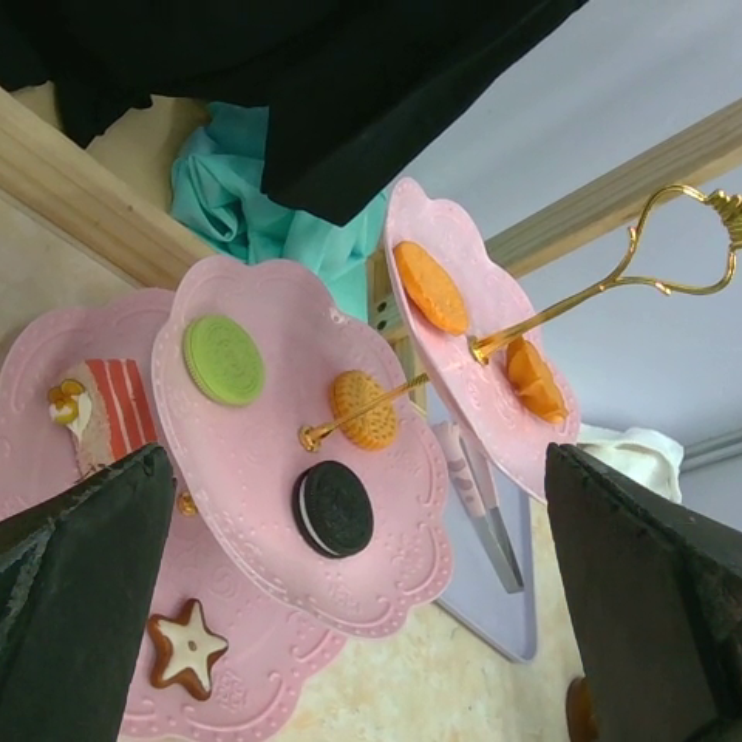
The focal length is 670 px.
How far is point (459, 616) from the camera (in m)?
0.566
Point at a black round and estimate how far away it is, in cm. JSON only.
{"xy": [334, 513], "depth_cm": 30.8}
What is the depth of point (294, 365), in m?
0.356
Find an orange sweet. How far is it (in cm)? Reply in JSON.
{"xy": [425, 279], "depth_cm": 25.8}
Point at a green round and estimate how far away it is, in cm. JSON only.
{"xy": [221, 354], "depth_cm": 30.3}
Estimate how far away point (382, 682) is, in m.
0.465
